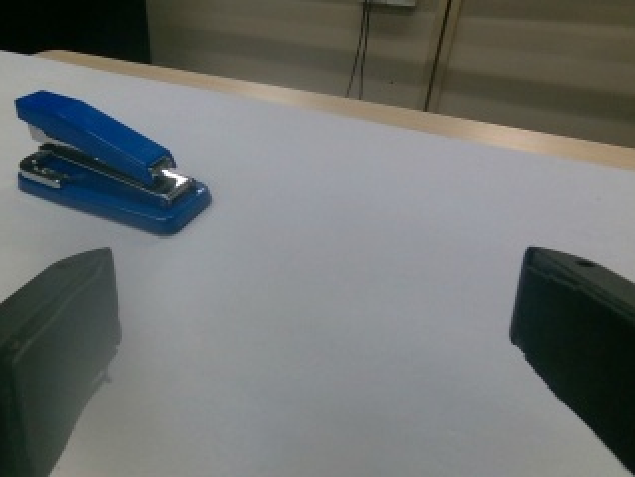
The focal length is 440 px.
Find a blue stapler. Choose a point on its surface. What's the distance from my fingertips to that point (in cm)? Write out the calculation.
Where the fingertips would meet: pixel (310, 261), depth: about 11.2 cm
Blue stapler: pixel (101, 171), depth: about 27.0 cm
Forward = object depth - fingertip depth = 27.0 - 11.2 = 15.8 cm
Right of the fingertips: about -11.7 cm
Down from the fingertips: about -4.6 cm
Straight-line distance = sqrt(forward^2 + right^2 + down^2) = sqrt(15.8^2 + (-11.7)^2 + (-4.6)^2) = 20.2 cm
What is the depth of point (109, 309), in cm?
8.7
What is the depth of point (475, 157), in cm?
33.2
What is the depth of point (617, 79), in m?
1.19
